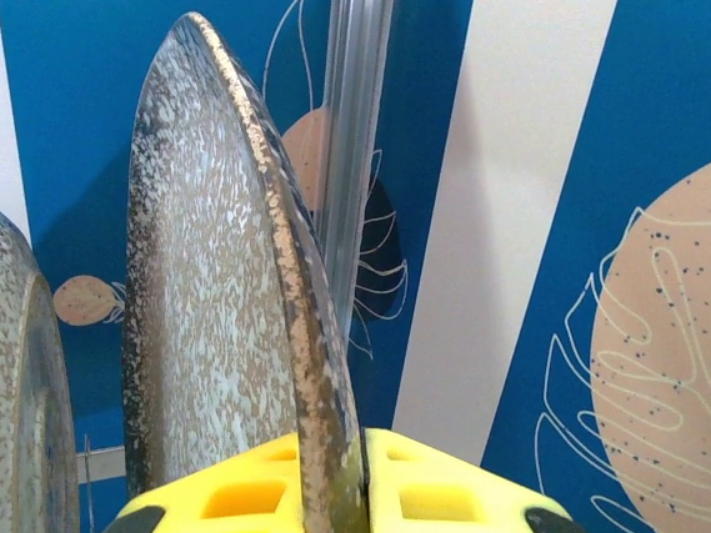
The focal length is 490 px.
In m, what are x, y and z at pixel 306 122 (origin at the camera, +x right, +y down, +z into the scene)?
(-0.046, -0.135, 0.464)

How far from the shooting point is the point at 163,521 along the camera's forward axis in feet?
0.192

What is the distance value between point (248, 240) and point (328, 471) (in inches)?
3.69

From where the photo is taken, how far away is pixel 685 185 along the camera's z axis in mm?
235

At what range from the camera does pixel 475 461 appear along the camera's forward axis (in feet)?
1.224

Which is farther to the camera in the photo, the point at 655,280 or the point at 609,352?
the point at 609,352

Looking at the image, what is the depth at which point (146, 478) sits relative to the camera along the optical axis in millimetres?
245

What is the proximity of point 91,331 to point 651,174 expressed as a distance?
0.449 meters

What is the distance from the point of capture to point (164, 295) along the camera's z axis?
0.228 m

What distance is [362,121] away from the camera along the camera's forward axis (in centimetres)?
45.5

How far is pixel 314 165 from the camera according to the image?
48.1 centimetres

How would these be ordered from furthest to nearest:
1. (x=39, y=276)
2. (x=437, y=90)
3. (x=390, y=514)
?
(x=437, y=90) → (x=39, y=276) → (x=390, y=514)

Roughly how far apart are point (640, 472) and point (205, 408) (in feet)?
0.750

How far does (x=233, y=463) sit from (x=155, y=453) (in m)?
0.195

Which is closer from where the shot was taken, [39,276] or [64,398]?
[39,276]

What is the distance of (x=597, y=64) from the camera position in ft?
0.879

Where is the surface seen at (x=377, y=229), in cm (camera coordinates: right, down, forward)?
(2.1, -3.5, 47.0)

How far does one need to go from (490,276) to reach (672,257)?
0.122 m

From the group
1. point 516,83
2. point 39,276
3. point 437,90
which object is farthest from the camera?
point 437,90

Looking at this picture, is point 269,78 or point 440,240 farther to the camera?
point 269,78

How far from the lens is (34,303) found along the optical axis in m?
0.213

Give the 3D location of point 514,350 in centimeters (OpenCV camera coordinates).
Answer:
(10.6, 5.6, 33.2)

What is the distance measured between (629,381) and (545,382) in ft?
0.183
